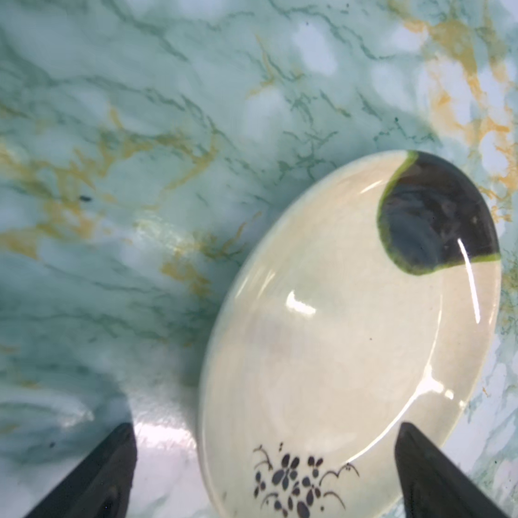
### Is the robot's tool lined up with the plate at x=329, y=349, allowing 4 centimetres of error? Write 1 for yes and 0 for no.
1

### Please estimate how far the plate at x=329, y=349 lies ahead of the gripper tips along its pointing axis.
3.9 centimetres

